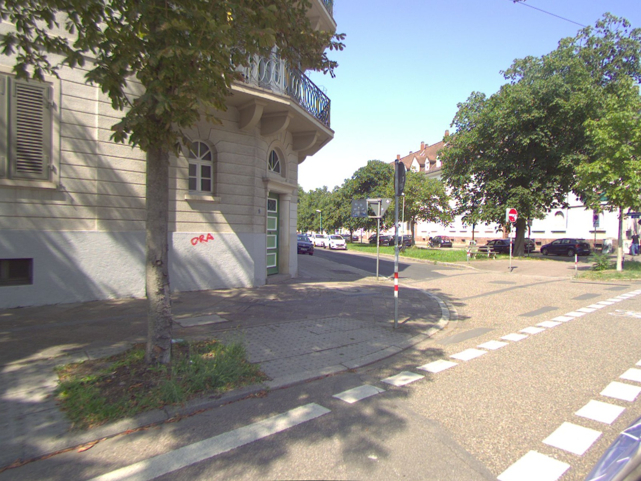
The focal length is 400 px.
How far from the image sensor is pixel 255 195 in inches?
394

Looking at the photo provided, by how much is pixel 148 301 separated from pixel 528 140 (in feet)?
70.0

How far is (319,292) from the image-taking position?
988cm

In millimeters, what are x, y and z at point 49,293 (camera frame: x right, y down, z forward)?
(-4807, 898, 6998)

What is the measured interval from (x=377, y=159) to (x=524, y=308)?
36.4 meters

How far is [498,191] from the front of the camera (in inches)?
1011

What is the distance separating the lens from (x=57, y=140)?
23.1 feet

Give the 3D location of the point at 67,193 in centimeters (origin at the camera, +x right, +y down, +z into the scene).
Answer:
(-460, -83, 717)

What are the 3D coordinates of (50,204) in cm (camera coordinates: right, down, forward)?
(-481, -62, 701)

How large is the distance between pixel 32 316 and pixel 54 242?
141cm

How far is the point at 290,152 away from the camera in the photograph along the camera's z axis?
39.2 feet

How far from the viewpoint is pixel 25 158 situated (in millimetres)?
6736

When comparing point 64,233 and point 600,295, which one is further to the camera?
point 600,295

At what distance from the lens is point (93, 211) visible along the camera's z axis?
7475 mm

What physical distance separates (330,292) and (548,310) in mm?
4733

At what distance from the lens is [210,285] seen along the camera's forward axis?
9.25 metres

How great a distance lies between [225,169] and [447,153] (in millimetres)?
21022

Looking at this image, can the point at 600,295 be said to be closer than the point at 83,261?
No

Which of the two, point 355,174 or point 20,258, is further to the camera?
point 355,174

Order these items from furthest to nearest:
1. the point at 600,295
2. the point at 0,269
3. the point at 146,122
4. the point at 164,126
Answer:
the point at 600,295, the point at 0,269, the point at 164,126, the point at 146,122

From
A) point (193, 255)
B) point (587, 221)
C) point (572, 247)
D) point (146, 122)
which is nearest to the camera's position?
point (146, 122)

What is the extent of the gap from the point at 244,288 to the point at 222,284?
532mm

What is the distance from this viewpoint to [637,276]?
49.6 feet
